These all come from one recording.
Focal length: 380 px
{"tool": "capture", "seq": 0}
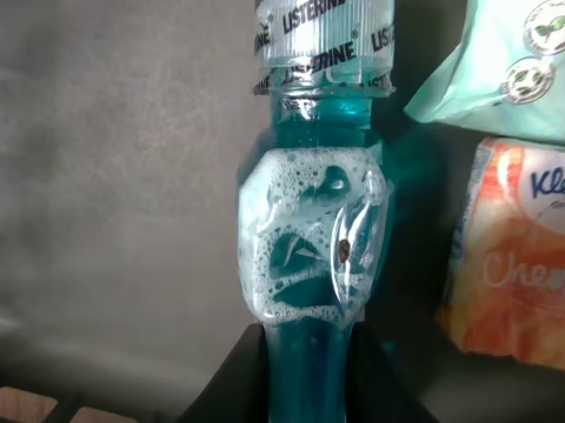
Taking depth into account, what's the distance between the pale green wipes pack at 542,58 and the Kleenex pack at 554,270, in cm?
6.6 cm

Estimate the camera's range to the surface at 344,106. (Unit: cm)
7.5 cm

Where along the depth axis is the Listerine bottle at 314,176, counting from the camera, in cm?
7.3 cm

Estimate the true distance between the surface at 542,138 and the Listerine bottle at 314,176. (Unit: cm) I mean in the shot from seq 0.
9.3 cm

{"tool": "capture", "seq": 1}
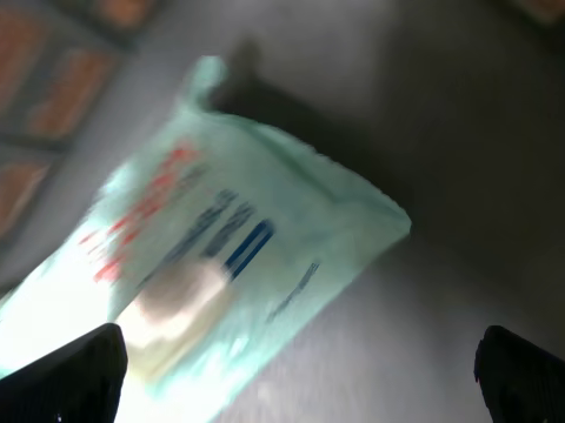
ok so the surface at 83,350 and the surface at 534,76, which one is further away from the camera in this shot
the surface at 534,76

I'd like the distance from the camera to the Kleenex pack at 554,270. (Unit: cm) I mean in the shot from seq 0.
11.9 cm

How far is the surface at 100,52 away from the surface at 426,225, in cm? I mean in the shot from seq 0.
13.8 cm

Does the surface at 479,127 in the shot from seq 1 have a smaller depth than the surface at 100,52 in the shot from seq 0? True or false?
true

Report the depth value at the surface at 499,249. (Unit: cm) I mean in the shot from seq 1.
11.5 cm

